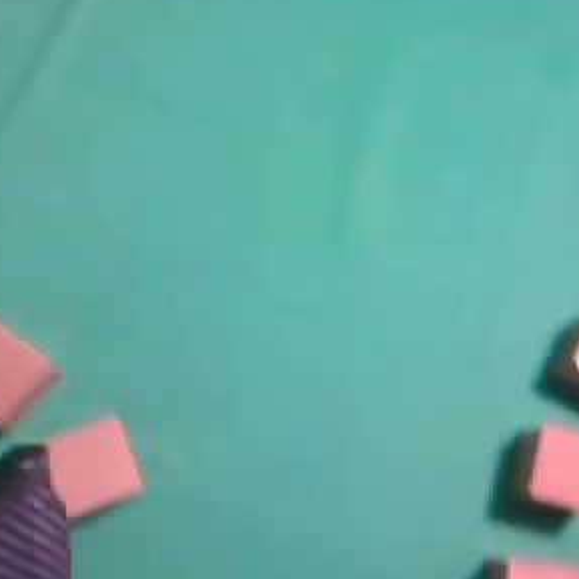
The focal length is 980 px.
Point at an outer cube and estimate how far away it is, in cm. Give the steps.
Pixel: (565, 461)
Edge pixels: (562, 510), (573, 428)
Size in the image = √((573 − 562)² + (510 − 428)²) = 83 px
True size ≈ 3.1 cm
Distance = focal length × true size / size in the image = 980 × 3.1 / 83 = 36.6 cm
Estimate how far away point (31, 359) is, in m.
0.365
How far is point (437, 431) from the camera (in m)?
0.411
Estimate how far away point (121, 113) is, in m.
0.427
